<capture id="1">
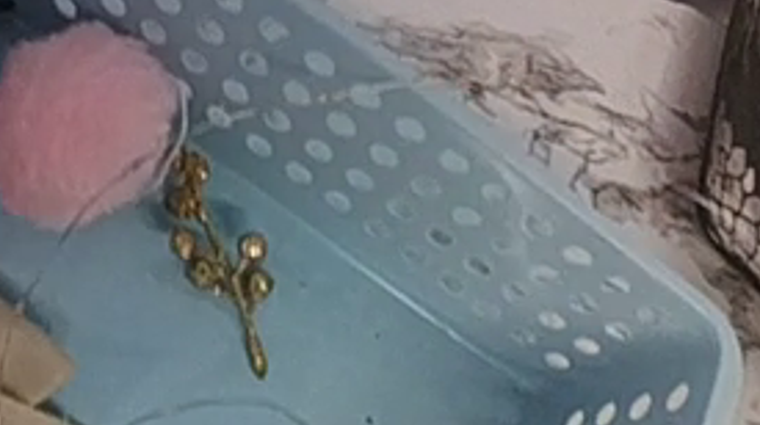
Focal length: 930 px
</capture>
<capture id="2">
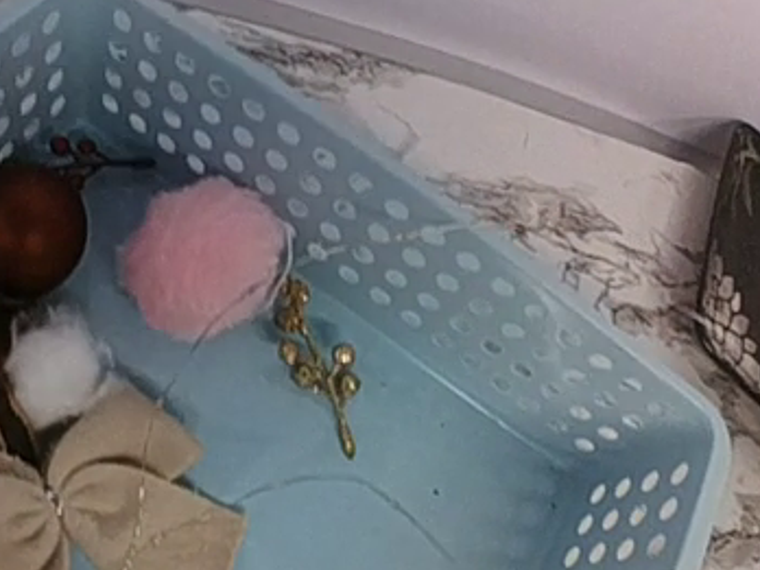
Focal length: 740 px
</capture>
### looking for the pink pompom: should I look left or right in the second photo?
Left.

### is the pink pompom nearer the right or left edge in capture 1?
Left.

